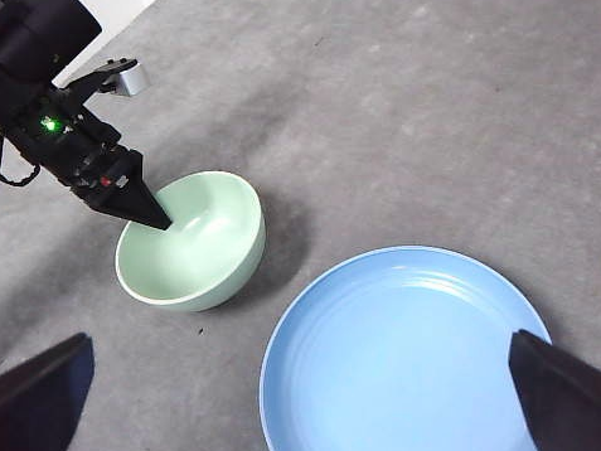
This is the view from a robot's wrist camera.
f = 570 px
In the wrist camera image, what side-to-side and up-down translation aligns the tool tip with the plate @ x=403, y=378?
1. left 7.0 cm / up 17.6 cm
2. right 7.0 cm / down 17.6 cm
3. left 7.0 cm / down 17.6 cm
4. right 7.0 cm / up 17.6 cm

2.

How far ahead of the fingertips, along the approach axis, is the bowl @ x=204, y=246?
1. 23.2 cm
2. 36.9 cm

2.

Looking down from my wrist, is the bowl @ x=204, y=246 off to my left?
1. Yes
2. No

1.

How much does the wrist need to advance for the fingertips to be even with the plate @ x=403, y=378?
1. 6.0 cm
2. 3.1 cm
3. 11.5 cm
4. 22.1 cm

4.

